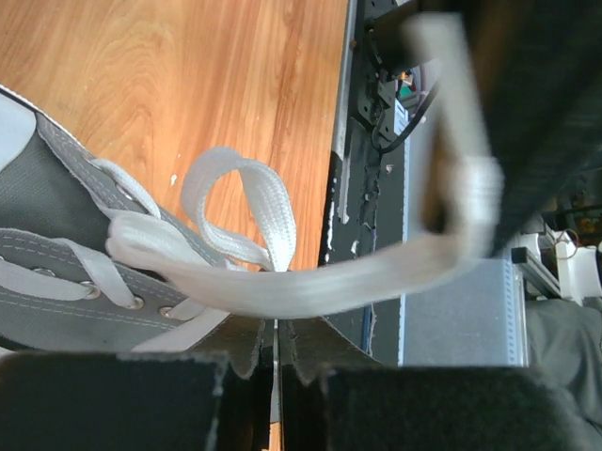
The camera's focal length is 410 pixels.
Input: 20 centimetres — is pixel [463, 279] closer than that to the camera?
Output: no
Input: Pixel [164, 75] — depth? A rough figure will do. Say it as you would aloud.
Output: twenty-four centimetres
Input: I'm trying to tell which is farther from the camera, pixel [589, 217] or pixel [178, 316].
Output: pixel [589, 217]
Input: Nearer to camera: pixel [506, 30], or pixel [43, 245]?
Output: pixel [506, 30]
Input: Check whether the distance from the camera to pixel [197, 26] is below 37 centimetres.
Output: yes
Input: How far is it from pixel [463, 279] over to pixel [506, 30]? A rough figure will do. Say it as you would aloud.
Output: fifty-four centimetres
